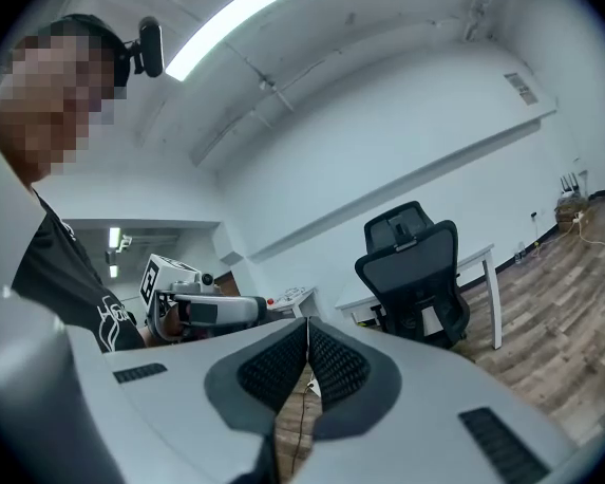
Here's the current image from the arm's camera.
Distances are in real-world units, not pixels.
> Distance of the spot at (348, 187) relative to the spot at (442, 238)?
approx. 1.22 m
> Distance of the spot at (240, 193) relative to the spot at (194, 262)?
approx. 1.82 m
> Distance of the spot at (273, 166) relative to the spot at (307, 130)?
approx. 0.63 m
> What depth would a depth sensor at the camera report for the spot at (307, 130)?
approx. 1.73 m
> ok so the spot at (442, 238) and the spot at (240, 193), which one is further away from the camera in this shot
the spot at (240, 193)
